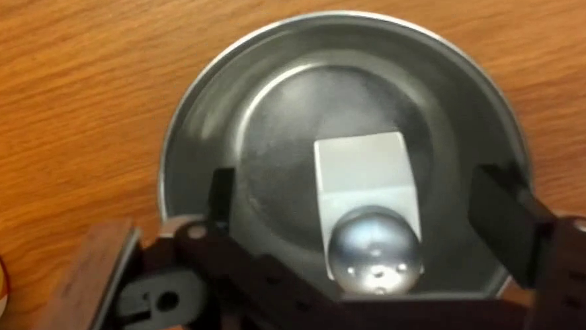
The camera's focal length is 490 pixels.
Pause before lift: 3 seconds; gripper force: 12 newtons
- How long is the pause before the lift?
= The pause before the lift is 3 seconds.
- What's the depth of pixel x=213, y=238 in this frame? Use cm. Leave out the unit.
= 11.1
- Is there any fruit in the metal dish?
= No, there isn't.
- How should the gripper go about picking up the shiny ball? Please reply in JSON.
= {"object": "shiny ball", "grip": "close the fingers evenly on opposite sides", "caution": "its smooth, round surface may slip or roll"}
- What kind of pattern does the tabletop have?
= Streaky wood grain
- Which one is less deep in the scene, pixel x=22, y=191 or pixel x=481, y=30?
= pixel x=481, y=30
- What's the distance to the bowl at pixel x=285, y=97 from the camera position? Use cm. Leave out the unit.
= 19.9
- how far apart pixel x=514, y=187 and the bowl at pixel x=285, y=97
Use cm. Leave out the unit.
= 9.4
